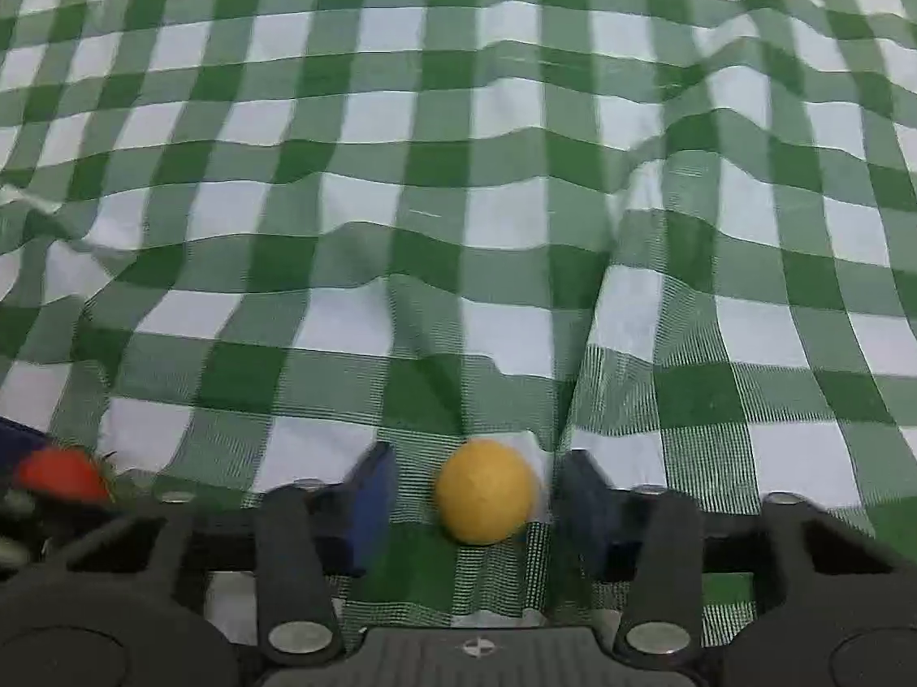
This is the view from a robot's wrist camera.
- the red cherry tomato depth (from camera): 12.4 centimeters
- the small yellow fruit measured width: 2.6 centimeters
